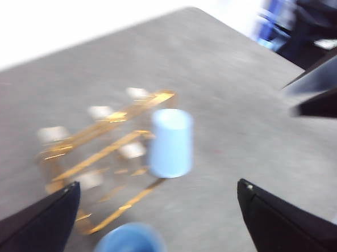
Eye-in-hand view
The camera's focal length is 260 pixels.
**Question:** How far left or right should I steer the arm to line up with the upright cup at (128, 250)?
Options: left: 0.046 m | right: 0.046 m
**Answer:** left: 0.046 m

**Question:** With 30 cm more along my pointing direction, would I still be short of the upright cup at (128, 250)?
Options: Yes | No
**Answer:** No

